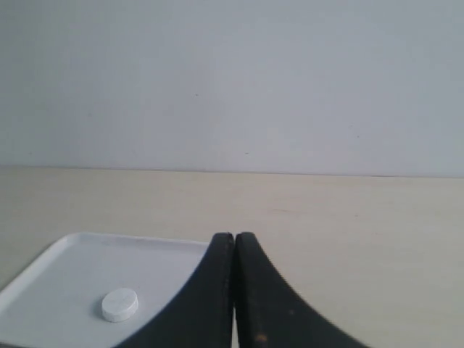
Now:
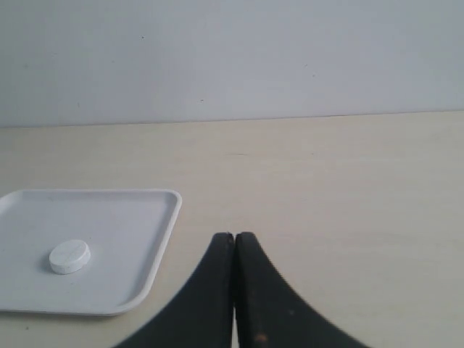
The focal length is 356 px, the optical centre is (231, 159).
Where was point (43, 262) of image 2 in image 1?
[95, 308]
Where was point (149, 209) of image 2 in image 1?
[193, 261]
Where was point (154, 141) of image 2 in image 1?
[199, 190]
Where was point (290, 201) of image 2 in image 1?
[331, 265]
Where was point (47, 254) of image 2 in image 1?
[99, 300]
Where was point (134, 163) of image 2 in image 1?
[180, 212]
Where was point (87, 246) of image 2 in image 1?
[136, 295]
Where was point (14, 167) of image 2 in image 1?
[72, 209]
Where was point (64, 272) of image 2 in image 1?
[114, 320]
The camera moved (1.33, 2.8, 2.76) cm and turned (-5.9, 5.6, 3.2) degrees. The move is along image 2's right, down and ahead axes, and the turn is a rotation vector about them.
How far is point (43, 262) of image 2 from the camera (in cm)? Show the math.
Same point in image 1: (95, 308)
Lens distortion: small
Without the rotation = (95, 308) rotated by (5.9, -5.6, -3.2) degrees = (67, 280)
Parallax in x = 67 - 43 = 24 px
Pixels from centre = 67 - 231 = -164 px
Depth = (focal length × move right - pixels from centre × move ahead) / parallax = (356 × 1.33 - (-164) × 2.76) / 24 = (473.48 - (-452.64)) / 24 = 926.12 / 24 = 38.6 cm
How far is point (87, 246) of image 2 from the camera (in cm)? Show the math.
Same point in image 1: (136, 295)
Lens distortion: small
Without the rotation = (136, 295) rotated by (5.9, -5.6, -3.2) degrees = (108, 264)
Parallax in x = 108 - 87 = 21 px
Pixels from centre = 108 - 231 = -123 px
Depth = (focal length × move right - pixels from centre × move ahead) / parallax = (356 × 1.33 - (-123) × 2.76) / 21 = (473.48 - (-339.48)) / 21 = 812.96 / 21 = 38.7 cm
